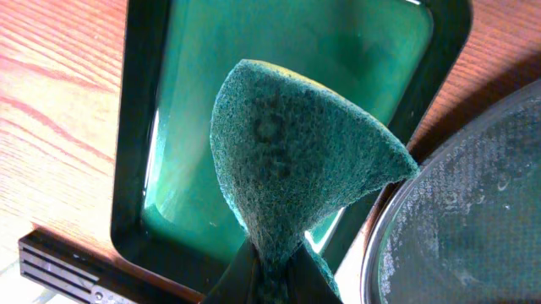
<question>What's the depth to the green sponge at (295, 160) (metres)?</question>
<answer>0.078 m.</answer>
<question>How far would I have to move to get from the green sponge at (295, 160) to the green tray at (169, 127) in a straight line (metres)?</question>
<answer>0.183 m.</answer>
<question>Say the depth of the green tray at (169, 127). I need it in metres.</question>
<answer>0.233 m.</answer>
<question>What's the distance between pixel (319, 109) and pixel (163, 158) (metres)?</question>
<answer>0.201 m.</answer>
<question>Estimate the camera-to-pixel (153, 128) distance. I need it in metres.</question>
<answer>0.233 m.</answer>
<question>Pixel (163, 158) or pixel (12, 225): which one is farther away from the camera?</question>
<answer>Pixel (12, 225).</answer>
